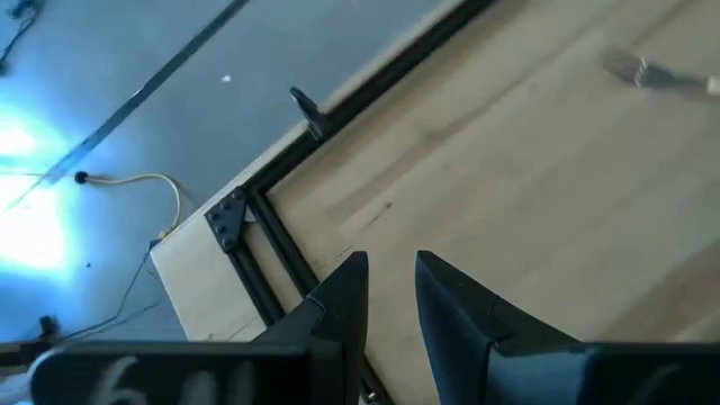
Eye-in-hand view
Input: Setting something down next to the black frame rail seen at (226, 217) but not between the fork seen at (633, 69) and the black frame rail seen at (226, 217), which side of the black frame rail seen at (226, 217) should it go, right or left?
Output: left
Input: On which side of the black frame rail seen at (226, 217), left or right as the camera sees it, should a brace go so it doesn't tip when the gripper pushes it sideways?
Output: left
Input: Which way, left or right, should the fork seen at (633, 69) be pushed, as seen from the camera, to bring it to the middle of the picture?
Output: left
